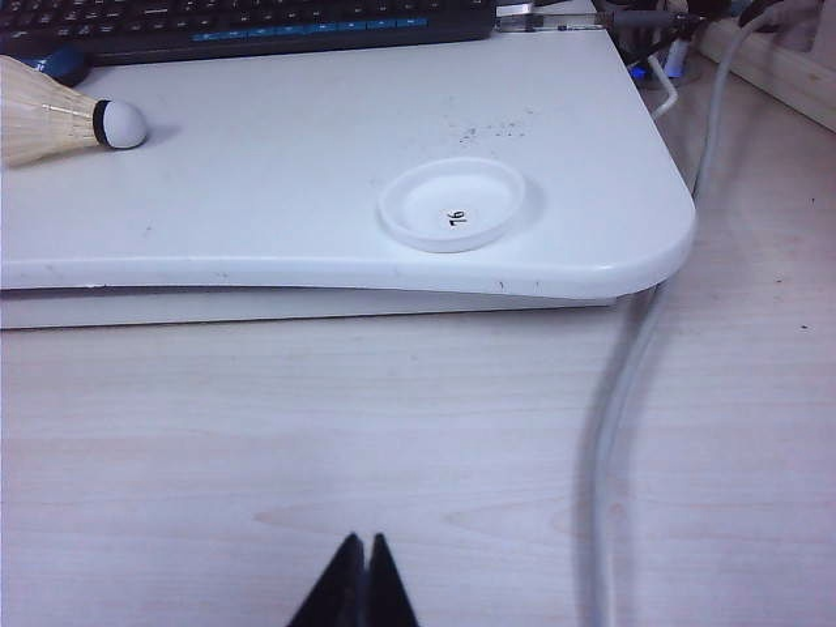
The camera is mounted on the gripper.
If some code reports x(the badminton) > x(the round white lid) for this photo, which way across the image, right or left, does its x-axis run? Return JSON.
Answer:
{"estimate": "left"}
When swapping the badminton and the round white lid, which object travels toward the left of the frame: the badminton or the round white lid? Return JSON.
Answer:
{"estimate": "the round white lid"}
